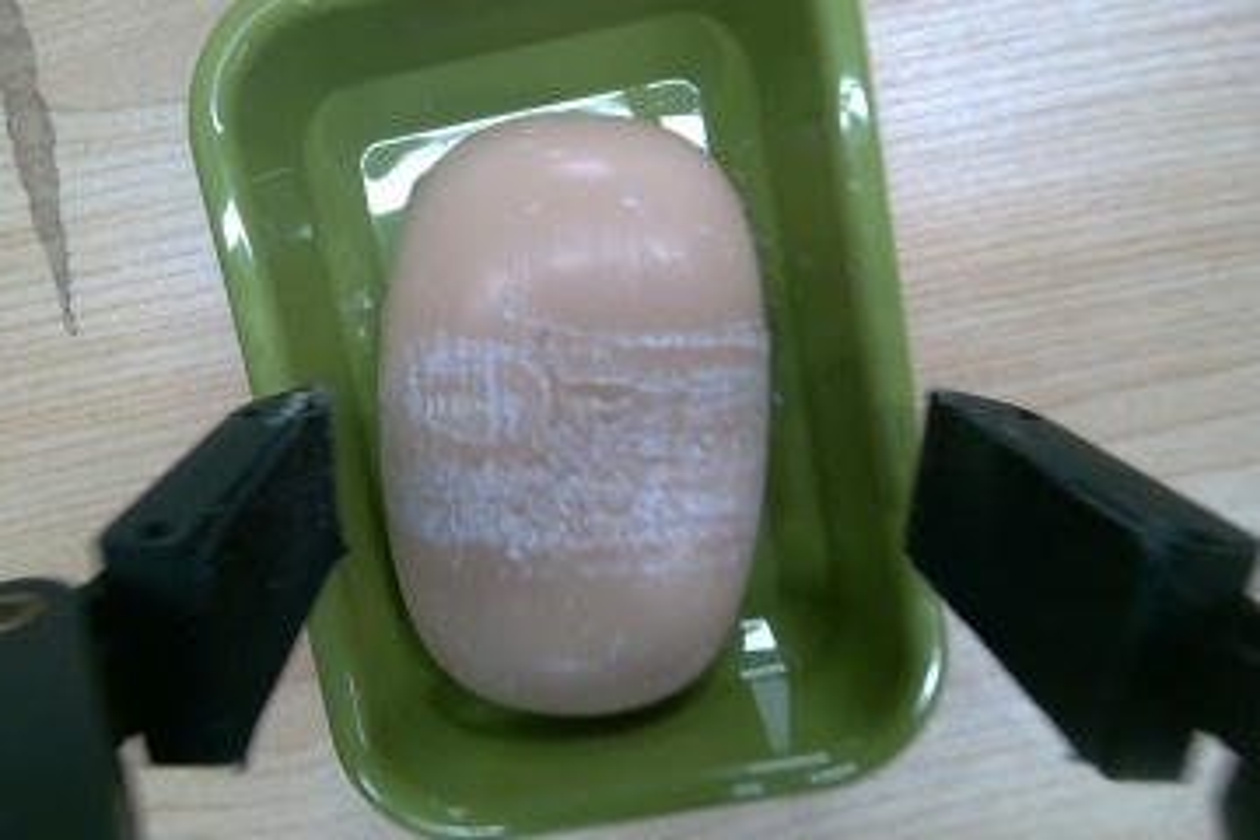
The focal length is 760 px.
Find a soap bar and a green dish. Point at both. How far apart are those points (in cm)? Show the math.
Soap bar: pixel (575, 330), depth: about 10.2 cm
Green dish: pixel (341, 89), depth: about 11.7 cm
Gap across the image: about 5.3 cm
Depth gap = 11.7 - 10.2 = 1.5 cm
Total distance = sqrt(gap across the image^2 + depth gap^2) = sqrt(5.3^2 + 1.5^2) = 5.5 cm
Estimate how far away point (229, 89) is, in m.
0.097
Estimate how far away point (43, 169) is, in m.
0.140
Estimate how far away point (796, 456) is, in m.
0.131
